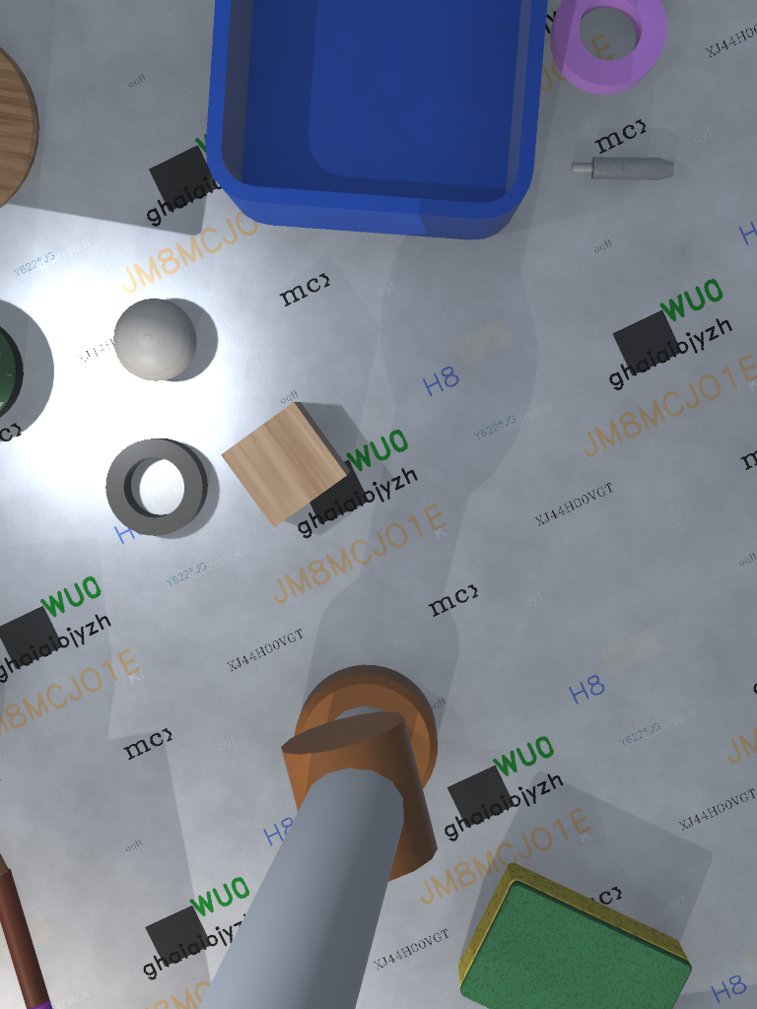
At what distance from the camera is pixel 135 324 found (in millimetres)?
682

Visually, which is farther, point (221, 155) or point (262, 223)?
point (262, 223)

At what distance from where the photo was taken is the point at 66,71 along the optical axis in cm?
71.4

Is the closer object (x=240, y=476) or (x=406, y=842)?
(x=406, y=842)

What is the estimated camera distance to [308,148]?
711mm

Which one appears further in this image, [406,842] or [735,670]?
[735,670]

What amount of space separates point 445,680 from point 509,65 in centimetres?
32.8

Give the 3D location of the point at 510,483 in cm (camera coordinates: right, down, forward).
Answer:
(7.1, -1.1, 72.5)

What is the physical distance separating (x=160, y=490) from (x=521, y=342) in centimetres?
21.0

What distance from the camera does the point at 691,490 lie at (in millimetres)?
724

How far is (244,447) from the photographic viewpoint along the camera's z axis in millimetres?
681

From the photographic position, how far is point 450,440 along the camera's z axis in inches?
28.52

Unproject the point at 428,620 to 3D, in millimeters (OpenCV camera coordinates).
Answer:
(27, 63, 732)

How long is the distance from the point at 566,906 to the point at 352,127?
424 millimetres

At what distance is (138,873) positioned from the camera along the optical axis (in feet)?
2.445

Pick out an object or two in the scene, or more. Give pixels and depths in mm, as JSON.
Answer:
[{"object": "sponge", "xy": [566, 952], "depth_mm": 708}]

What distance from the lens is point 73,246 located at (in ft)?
2.364

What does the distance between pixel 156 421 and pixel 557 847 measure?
1.047 ft
